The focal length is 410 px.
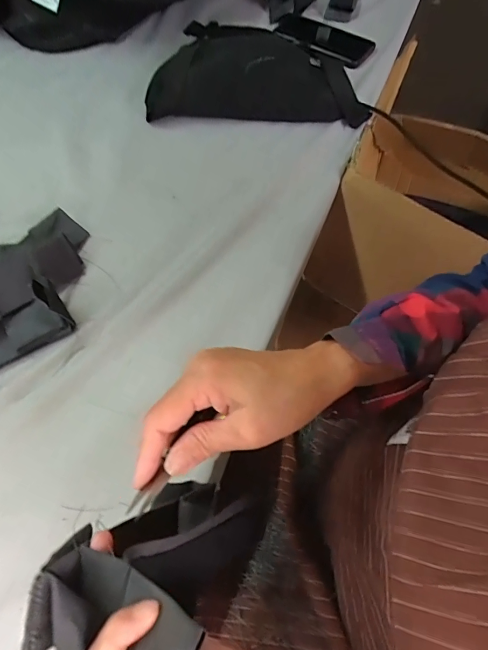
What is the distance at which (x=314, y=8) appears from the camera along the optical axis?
712 mm

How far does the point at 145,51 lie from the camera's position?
687mm

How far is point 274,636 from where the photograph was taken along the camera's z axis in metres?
0.362

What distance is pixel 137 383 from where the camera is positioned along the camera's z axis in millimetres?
396

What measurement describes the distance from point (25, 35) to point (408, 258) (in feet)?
2.293

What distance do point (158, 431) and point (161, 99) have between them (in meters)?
0.508

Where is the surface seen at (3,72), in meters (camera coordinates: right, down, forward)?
(-0.377, -0.395, 0.640)

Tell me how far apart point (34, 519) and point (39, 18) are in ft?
2.359

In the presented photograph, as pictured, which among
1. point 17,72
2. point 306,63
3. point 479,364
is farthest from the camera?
point 17,72

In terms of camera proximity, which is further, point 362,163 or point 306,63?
point 362,163

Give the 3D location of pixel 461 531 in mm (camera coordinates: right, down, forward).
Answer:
(112, 106, 210)

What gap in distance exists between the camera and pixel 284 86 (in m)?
0.562

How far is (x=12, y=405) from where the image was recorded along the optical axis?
38.4cm

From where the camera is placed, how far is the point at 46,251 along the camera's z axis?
42.7cm

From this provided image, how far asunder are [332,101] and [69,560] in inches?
23.27

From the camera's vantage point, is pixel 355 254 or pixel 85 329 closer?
pixel 85 329

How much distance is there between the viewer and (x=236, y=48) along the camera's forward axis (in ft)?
1.880

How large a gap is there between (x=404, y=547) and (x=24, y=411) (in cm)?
33.6

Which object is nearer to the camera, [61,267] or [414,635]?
[414,635]

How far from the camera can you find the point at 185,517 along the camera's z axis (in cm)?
28.3

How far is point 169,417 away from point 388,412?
21.6 centimetres

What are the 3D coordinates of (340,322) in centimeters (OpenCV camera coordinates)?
(15.9, -0.4, 67.7)

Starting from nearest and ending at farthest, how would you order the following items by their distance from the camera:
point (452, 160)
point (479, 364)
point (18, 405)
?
1. point (479, 364)
2. point (18, 405)
3. point (452, 160)
